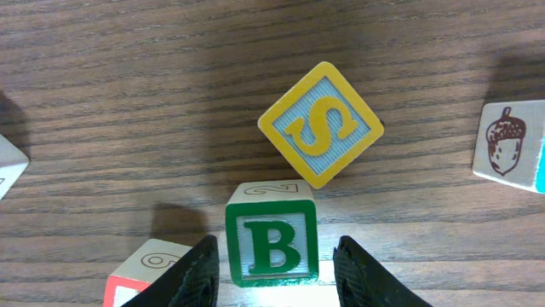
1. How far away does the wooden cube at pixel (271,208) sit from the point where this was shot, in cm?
About 8.9cm from the camera.
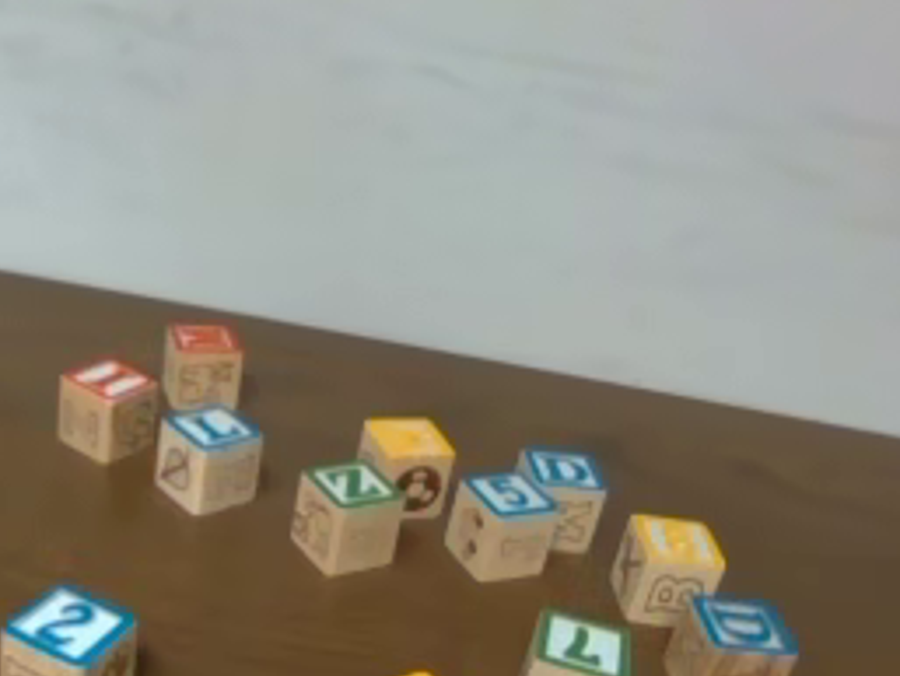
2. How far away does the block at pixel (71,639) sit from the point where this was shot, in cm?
About 32.9cm from the camera.
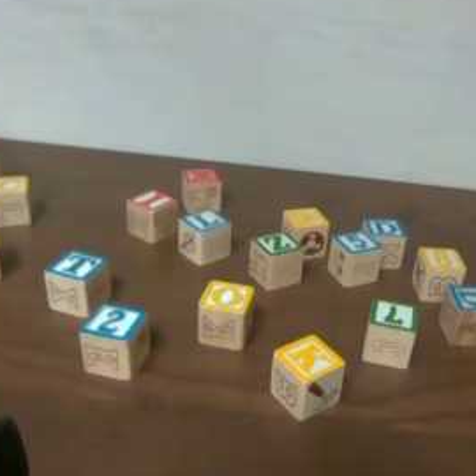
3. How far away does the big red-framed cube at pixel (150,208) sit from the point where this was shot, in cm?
About 44.7cm from the camera.
